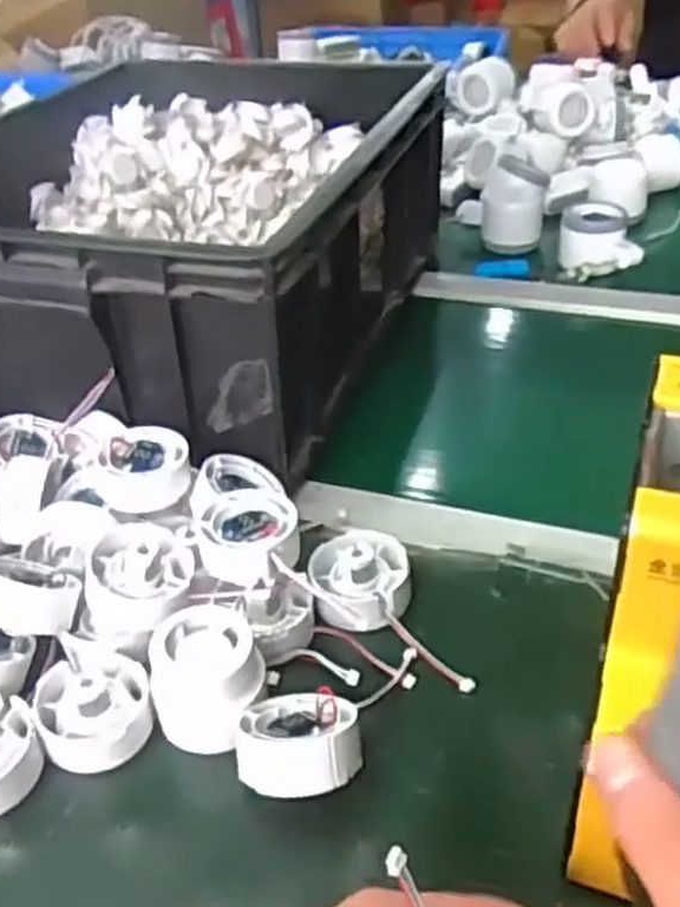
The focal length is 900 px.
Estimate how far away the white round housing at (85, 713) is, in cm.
43.6
